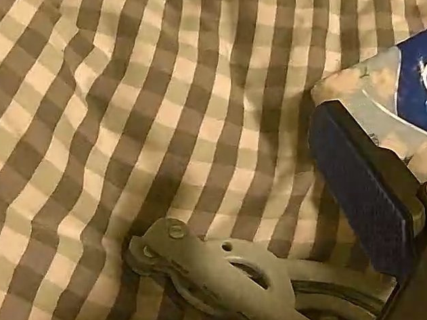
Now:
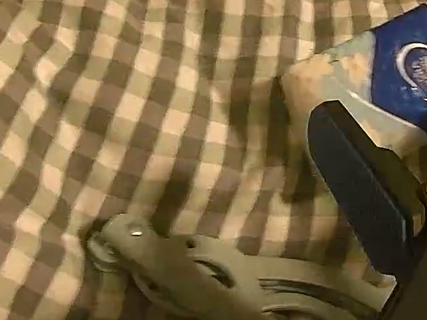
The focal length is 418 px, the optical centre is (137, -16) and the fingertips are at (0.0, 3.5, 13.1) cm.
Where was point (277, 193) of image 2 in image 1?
[306, 198]
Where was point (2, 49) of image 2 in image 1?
[44, 54]
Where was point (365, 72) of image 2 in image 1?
[392, 86]
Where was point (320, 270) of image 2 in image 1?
[348, 272]
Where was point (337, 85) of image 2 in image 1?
[367, 98]
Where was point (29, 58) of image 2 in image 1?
[70, 64]
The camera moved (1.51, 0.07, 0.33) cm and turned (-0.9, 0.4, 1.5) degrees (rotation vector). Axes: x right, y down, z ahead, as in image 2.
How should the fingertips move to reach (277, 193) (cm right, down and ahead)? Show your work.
In image 1: (306, 198)
Lens distortion: too large to triangulate
Depth ≈ 14.0 cm
Right of the camera ≈ 5.4 cm
Down from the camera ≈ 8.0 cm
From the fingertips = (right, down, depth) - fingertips = (5.4, 8.0, 14.0) - (0.0, 3.5, 13.1) = (5.4, 4.5, 0.9) cm
Between the fingers? no
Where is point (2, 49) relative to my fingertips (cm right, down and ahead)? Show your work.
In image 1: (44, 54)
Lens distortion: too large to triangulate
Depth ≈ 14.7 cm
Right of the camera ≈ -5.0 cm
Down from the camera ≈ 2.4 cm
From the fingertips = (right, down, depth) - fingertips = (-5.0, 2.4, 14.7) - (0.0, 3.5, 13.1) = (-5.0, -1.1, 1.6) cm
Between the fingers? no
